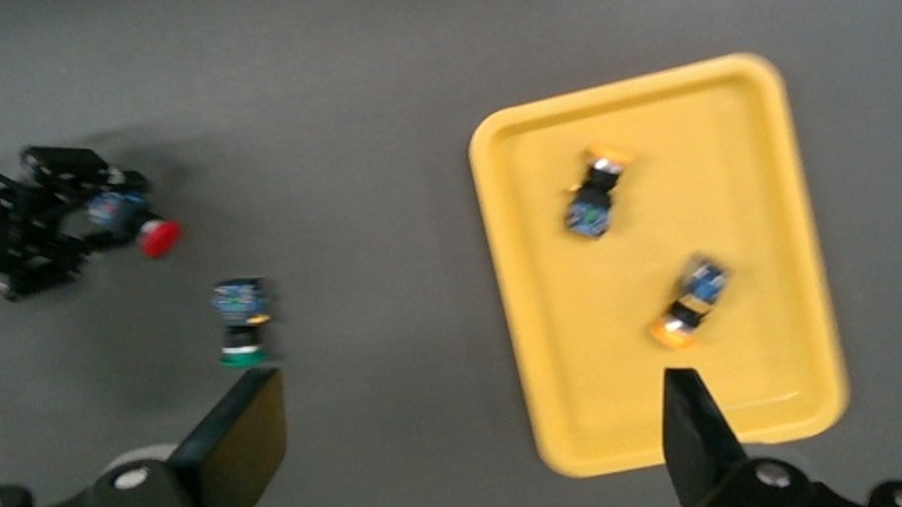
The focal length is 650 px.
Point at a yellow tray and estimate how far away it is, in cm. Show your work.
Location: (712, 184)
Edges: (506, 305), (815, 235)
Size in pixels = sqrt((815 - 506)**2 + (305 - 235)**2) = 317 px
True size ~ 27.0 cm
Distance = focal length * true size / size in pixels = 650 * 27.0 / 317 = 55.4 cm
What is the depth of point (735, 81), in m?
0.545
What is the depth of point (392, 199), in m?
0.598
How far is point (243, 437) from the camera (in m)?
0.129
